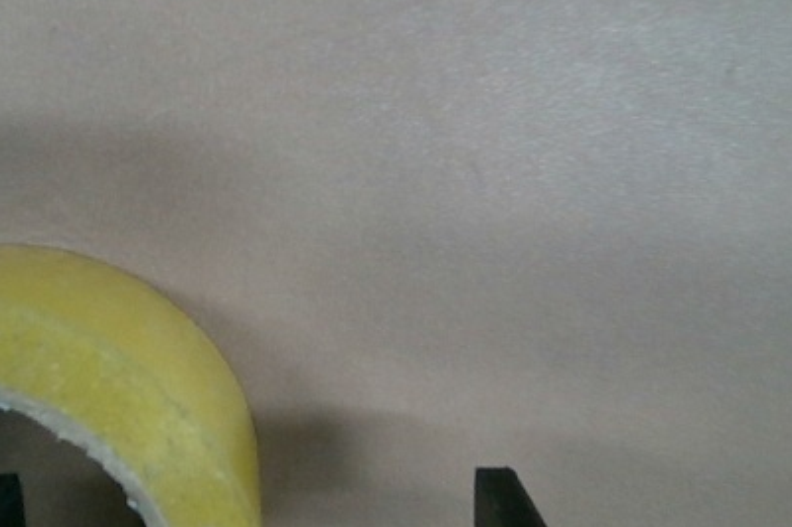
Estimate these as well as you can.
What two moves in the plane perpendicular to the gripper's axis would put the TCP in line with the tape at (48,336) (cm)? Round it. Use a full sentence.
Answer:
For the TCP to aim directly at the tape at (48,336), the required in-plane correction is 3 cm left and 4 cm up.
